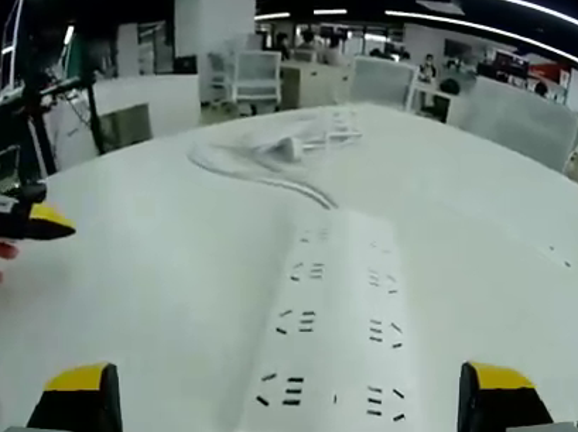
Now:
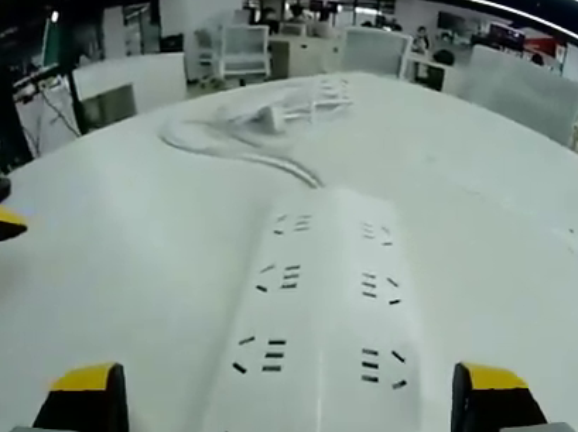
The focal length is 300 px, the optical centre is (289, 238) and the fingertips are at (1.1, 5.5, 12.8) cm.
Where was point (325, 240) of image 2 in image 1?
[338, 257]
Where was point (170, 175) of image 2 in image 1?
[204, 194]
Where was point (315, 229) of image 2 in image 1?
[330, 246]
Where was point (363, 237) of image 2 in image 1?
[370, 255]
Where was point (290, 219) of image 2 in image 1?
[307, 238]
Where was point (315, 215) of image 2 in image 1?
[330, 234]
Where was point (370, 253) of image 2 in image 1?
[376, 268]
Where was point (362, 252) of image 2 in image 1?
[368, 267]
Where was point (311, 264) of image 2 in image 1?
[326, 279]
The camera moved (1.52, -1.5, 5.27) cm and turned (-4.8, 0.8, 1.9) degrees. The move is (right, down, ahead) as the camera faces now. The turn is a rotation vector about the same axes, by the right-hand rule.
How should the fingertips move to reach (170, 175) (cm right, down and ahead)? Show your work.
Match in image 1: (204, 194)
Lens distortion: too large to triangulate
Estimated depth: about 29.9 cm
Right of the camera: about -12.7 cm
Down from the camera: about -6.8 cm
Offset = (right, down, depth) - fingertips = (-12.7, -6.8, 29.9) - (1.1, 5.5, 12.8) = (-13.8, -12.3, 17.1) cm
Between the fingers? no
